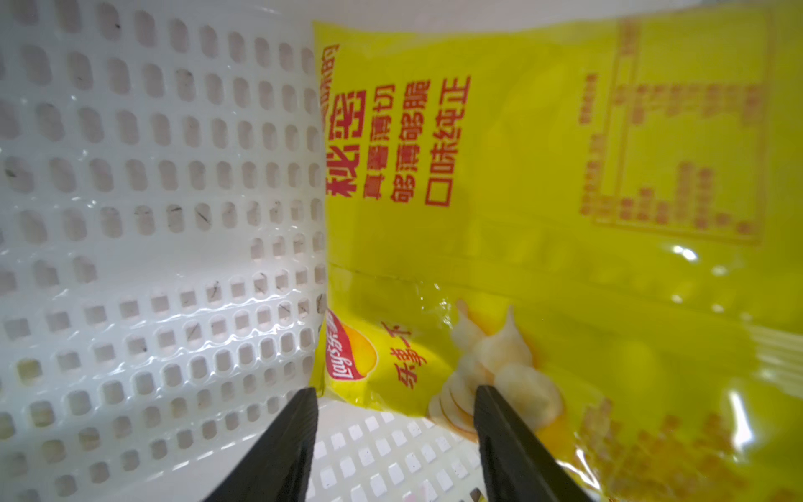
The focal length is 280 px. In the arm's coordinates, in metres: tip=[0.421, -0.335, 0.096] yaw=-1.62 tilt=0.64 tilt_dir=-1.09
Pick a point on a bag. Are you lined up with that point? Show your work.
Bag: pixel (615, 203)
Spot straight below the gripper: (371, 374)
Gap right in the image: about 0.035 m
Gap up in the image: about 0.063 m
Image right, in the arm's axes = (cos(yaw), sin(yaw)) = (cos(-1.62), sin(-1.62)) = (-0.049, -0.999)
Image up, in the arm's axes = (-sin(yaw), cos(yaw)) = (0.999, -0.049)
Move = gap right * image right + gap up * image up = 0.035 * (-0.049, -0.999) + 0.063 * (0.999, -0.049) = (0.061, -0.038) m
New position = tip + move = (0.421, -0.335) + (0.061, -0.038) = (0.482, -0.373) m
Length of the move = sqrt(0.061^2 + (-0.038)^2) = 0.072 m
Lined up (within 0.02 m)? 0.072 >= 0.02, so no
